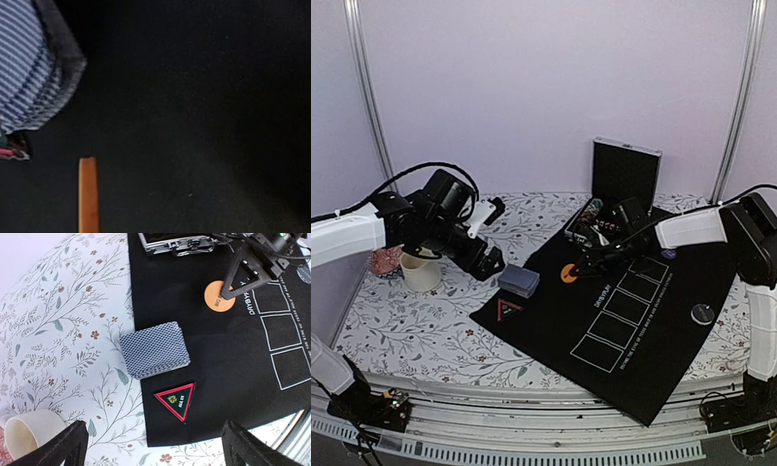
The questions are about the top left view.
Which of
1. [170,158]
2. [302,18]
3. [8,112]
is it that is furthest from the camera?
[8,112]

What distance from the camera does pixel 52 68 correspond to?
0.158 metres

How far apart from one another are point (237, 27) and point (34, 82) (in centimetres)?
9.4

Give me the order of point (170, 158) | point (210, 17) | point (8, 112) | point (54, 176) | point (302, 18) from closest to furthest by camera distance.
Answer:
1. point (302, 18)
2. point (210, 17)
3. point (170, 158)
4. point (8, 112)
5. point (54, 176)

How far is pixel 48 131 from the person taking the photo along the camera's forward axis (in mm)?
205

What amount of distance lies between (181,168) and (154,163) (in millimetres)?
13

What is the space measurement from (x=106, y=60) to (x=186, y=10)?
4.7cm

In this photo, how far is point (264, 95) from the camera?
114 mm

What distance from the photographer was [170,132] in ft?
0.470

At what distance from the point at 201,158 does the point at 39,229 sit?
0.135 meters

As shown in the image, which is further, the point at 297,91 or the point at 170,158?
the point at 170,158

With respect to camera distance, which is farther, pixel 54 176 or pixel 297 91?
pixel 54 176

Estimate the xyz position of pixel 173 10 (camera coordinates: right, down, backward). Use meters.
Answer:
(0.007, -0.035, -0.133)

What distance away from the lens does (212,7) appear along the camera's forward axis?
12.2cm

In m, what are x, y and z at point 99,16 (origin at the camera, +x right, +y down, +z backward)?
(-0.023, -0.042, -0.162)

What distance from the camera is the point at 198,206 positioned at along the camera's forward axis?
0.138 metres

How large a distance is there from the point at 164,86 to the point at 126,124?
2.7 cm

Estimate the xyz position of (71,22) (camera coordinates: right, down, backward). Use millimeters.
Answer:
(-38, -43, -177)

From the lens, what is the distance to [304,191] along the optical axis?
108 mm

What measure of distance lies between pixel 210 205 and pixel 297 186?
1.35 inches

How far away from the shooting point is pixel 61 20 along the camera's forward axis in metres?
0.171

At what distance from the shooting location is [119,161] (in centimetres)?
16.7

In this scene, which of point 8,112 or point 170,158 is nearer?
point 170,158
